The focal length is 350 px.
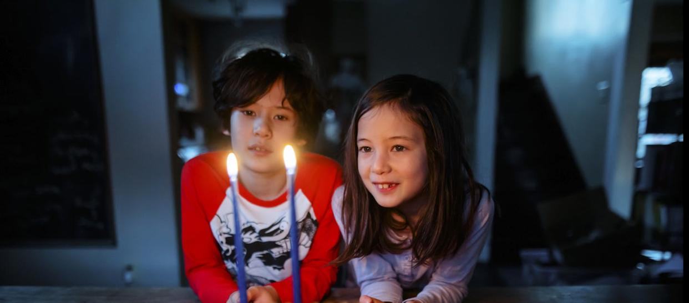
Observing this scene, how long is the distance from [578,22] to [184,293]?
136 inches

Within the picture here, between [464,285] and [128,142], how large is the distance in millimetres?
1261

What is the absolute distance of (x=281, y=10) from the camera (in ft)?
12.5

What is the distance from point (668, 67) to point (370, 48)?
1.69 metres

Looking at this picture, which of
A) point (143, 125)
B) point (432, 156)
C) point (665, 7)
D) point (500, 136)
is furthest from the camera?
point (500, 136)

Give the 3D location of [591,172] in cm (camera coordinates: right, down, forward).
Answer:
(183, 16, 262)

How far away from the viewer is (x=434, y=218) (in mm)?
682

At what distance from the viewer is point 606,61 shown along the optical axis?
234 cm

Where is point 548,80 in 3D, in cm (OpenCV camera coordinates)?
(221, -76, 381)

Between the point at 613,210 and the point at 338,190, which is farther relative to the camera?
the point at 613,210

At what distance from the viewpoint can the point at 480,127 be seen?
2.21 m

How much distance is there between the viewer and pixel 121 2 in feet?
4.24

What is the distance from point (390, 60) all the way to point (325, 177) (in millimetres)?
1747

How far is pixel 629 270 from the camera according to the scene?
5.09 ft

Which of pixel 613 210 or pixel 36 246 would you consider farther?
pixel 613 210

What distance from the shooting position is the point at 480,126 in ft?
7.22

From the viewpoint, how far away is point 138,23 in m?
1.29

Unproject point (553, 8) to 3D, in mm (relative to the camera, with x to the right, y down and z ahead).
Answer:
(2186, -1491, 3686)

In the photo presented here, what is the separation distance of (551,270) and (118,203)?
182cm

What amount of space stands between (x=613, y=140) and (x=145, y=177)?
256 cm

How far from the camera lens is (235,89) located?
28.4 inches

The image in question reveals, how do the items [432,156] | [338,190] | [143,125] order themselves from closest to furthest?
[432,156], [338,190], [143,125]

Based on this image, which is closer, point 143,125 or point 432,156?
point 432,156
